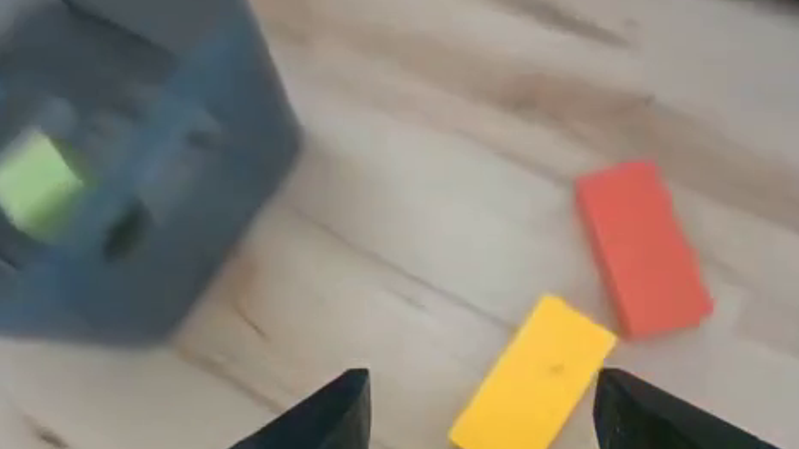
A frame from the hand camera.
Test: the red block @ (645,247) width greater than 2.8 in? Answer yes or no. no
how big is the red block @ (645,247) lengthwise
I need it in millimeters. Approximately 63 mm.
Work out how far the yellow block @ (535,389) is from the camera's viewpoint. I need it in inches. The depth is 7.2 in.
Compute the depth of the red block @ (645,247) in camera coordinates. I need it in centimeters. The red block @ (645,247) sits about 19.3 cm away.
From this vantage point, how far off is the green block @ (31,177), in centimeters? Approximately 21.1 cm.
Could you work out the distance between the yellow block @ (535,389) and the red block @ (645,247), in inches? Roughly 2.5 in.
